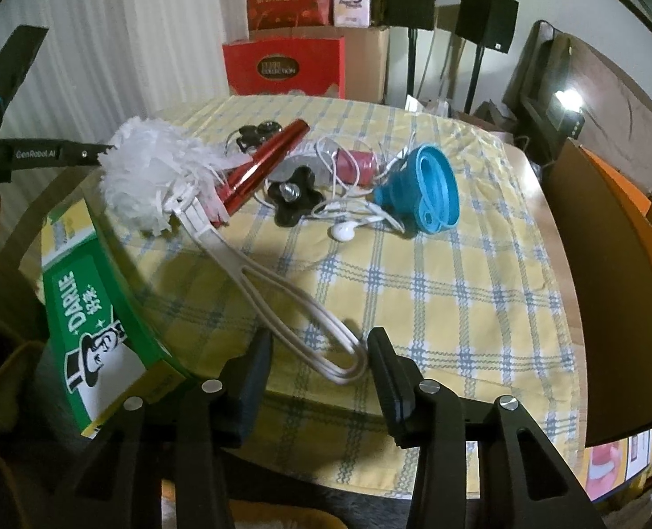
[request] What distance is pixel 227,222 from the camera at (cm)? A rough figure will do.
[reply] Roughly 19 cm.
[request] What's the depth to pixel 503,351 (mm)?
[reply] About 133 mm from the camera.
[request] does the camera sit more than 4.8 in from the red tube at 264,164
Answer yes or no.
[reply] Yes.
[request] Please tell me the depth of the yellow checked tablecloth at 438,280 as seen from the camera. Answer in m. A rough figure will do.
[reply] It's roughly 0.16 m from the lens.
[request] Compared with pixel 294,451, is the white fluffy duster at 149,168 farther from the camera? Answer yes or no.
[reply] Yes.
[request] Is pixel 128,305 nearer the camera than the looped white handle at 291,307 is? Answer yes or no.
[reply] Yes.
